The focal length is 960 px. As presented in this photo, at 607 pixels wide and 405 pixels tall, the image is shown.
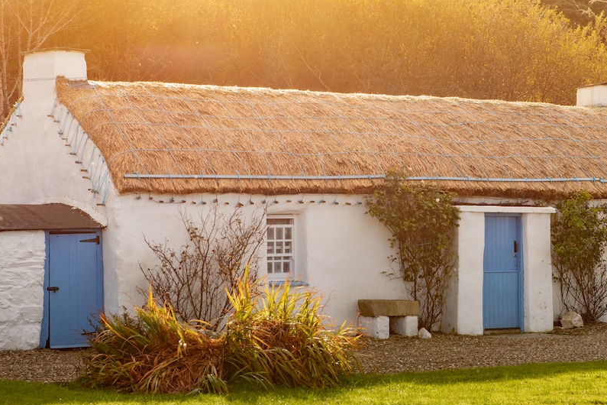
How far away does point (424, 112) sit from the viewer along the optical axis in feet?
61.4

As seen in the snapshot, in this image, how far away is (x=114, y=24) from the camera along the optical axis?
32.0 metres

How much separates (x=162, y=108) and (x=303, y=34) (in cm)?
1785

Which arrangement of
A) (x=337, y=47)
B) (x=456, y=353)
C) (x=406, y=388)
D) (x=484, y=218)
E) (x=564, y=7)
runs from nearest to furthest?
(x=406, y=388) < (x=456, y=353) < (x=484, y=218) < (x=337, y=47) < (x=564, y=7)

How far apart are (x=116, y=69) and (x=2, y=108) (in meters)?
4.64

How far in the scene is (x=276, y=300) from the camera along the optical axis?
11.5 meters

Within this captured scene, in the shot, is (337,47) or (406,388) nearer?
(406,388)

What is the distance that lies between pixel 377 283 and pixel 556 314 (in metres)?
3.81

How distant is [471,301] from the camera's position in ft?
53.2

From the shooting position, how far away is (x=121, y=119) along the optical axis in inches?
590

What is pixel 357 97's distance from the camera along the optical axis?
18.9 m

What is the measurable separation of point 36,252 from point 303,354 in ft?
15.7

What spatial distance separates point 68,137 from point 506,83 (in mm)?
20279

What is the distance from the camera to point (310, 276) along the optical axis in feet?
50.9

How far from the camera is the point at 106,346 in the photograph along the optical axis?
11.0 meters

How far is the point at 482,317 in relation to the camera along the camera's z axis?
1645 centimetres

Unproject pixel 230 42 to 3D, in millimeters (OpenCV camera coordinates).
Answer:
(-2576, -5682, 33968)

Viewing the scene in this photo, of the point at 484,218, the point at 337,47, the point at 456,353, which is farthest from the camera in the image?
the point at 337,47

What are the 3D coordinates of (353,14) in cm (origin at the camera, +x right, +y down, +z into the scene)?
(171, -646, 3284)

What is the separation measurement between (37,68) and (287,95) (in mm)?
4561

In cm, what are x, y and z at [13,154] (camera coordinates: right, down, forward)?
(-511, -84, 1696)

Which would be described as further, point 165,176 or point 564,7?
point 564,7
